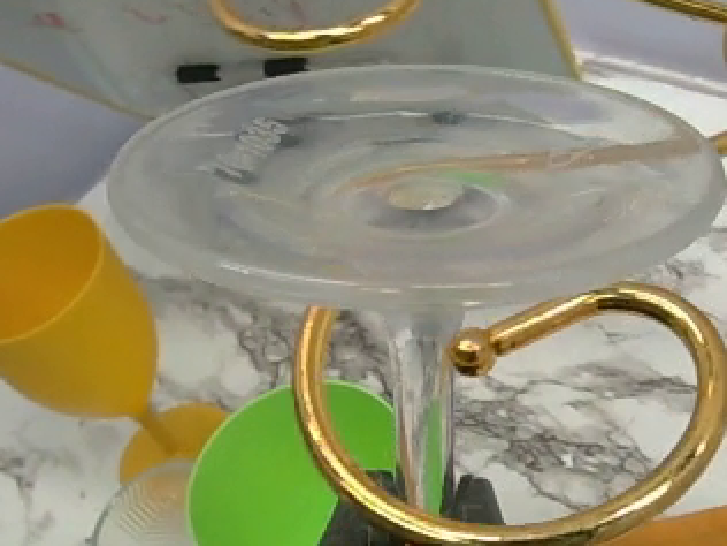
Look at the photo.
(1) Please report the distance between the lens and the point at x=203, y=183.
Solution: 10.6 cm
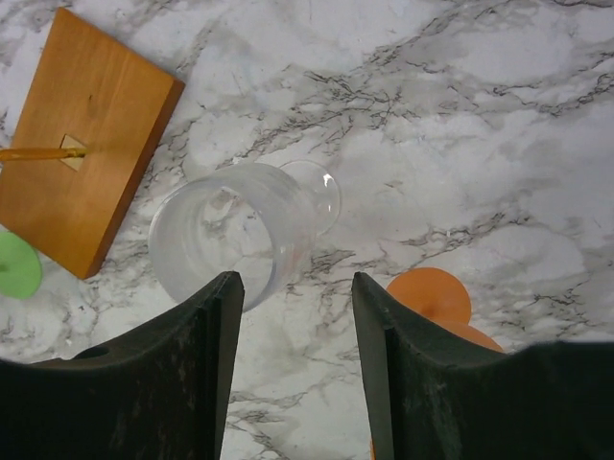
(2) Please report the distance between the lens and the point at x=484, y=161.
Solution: 29.3 cm
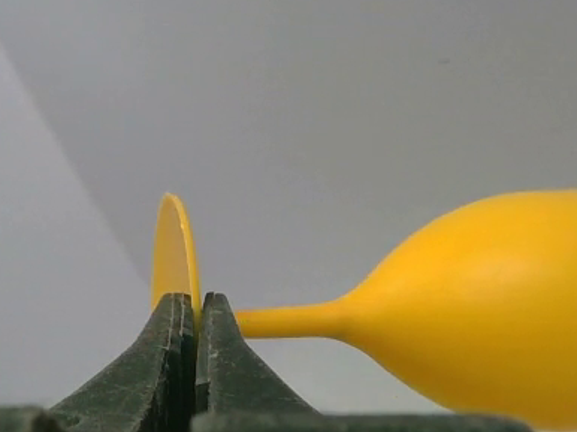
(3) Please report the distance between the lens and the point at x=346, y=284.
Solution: 69.6 cm
